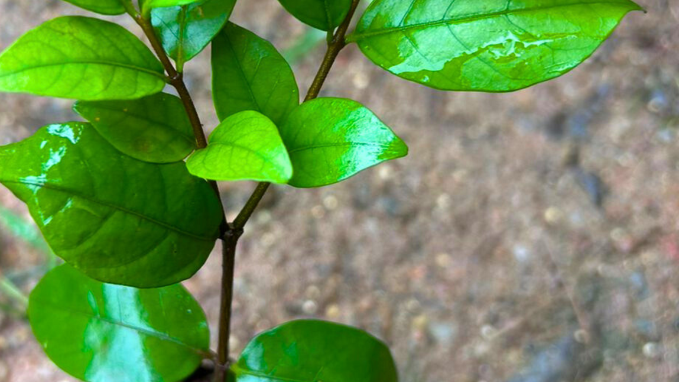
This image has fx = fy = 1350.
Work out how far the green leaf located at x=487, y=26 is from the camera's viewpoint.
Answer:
10.9 in.
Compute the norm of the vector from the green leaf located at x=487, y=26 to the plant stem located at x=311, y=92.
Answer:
1.7 in.
